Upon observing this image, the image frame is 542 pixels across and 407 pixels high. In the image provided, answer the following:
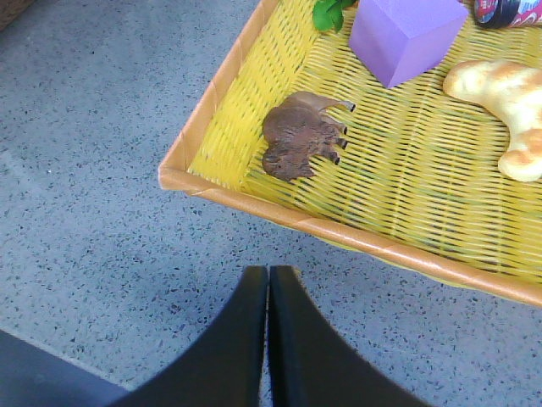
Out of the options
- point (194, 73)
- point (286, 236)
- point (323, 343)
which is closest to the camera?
point (323, 343)

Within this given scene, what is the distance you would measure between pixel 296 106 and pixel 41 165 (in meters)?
0.197

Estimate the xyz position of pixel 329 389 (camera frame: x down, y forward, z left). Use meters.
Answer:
(0.028, 0.061, -0.009)

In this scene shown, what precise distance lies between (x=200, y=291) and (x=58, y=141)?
16.7cm

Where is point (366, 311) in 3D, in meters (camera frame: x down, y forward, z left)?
(0.076, 0.270, -0.063)

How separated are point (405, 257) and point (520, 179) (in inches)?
6.29

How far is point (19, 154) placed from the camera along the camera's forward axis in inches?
12.60

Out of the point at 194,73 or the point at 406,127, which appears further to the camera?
the point at 194,73

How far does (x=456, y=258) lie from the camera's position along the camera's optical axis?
275 millimetres

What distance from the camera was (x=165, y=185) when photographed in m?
0.232

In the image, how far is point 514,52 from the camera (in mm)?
384

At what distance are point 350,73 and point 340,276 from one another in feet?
0.602

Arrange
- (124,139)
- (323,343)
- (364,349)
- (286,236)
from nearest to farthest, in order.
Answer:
(323,343)
(364,349)
(286,236)
(124,139)

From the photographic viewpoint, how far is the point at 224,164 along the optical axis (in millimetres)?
274

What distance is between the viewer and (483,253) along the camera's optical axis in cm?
27.9

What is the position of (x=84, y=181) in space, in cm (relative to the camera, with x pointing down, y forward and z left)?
(-0.9, 31.2, 13.7)

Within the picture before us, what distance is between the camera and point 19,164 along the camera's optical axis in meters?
0.316

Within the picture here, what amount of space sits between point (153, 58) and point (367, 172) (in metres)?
0.215

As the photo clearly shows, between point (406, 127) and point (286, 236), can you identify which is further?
point (406, 127)

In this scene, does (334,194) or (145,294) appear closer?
(145,294)

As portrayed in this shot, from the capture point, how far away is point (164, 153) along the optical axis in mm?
326

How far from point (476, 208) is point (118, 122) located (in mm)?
280

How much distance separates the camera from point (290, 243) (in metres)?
0.292
